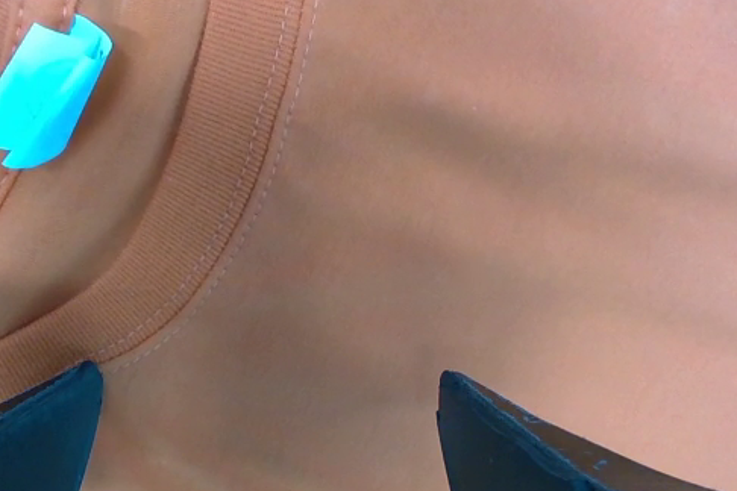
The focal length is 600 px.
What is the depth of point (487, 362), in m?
0.182
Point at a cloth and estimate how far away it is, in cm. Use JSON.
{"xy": [357, 170], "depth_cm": 14.8}
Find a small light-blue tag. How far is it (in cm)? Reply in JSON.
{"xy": [29, 114], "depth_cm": 11.1}
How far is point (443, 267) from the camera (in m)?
0.165
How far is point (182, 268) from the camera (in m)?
0.147
